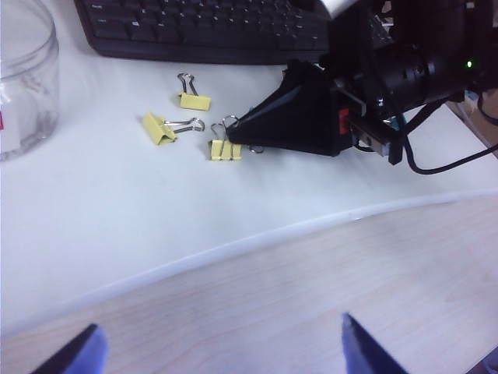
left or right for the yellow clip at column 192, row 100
Hmm, left.
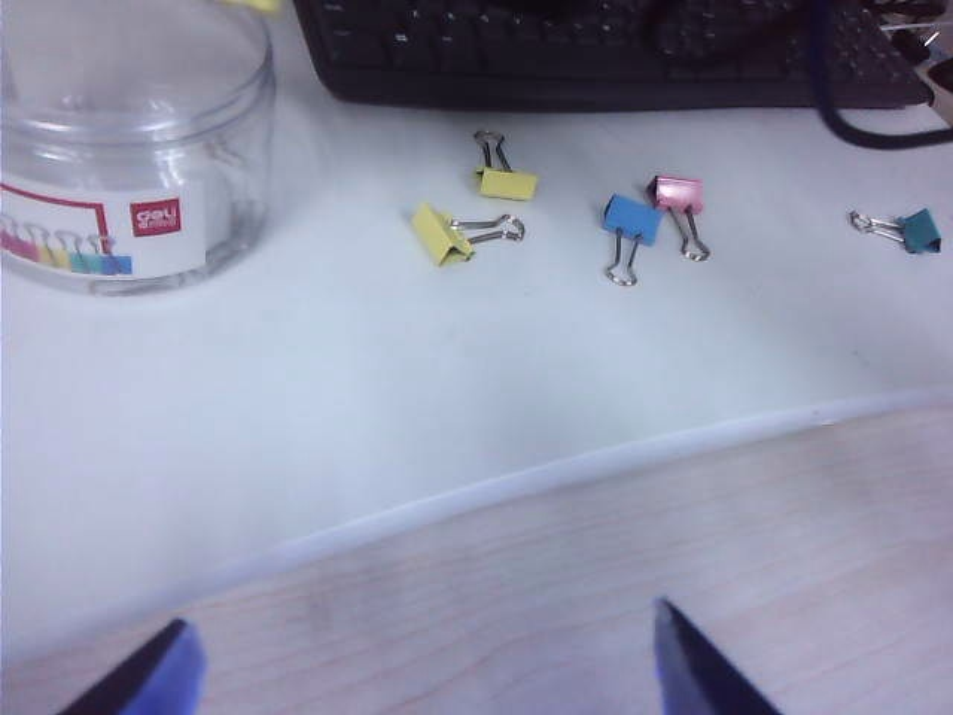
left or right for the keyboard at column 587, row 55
Hmm, right.
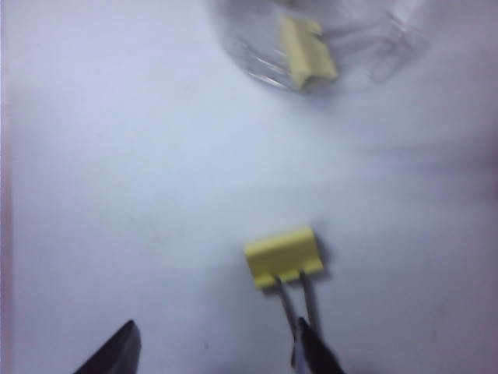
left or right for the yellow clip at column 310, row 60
Hmm, right.
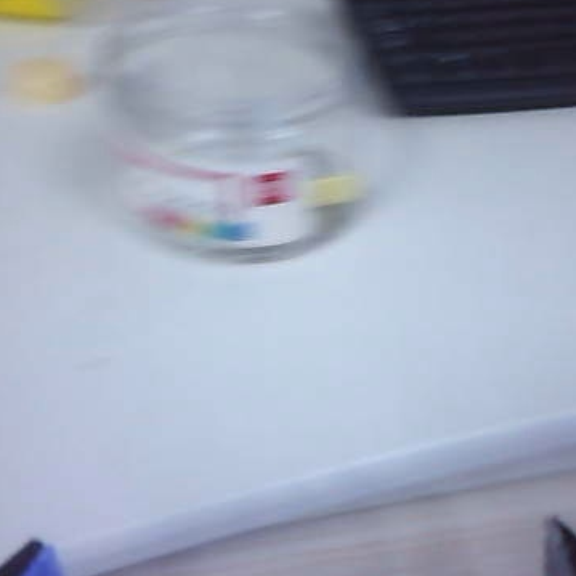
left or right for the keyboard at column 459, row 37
Hmm, right.
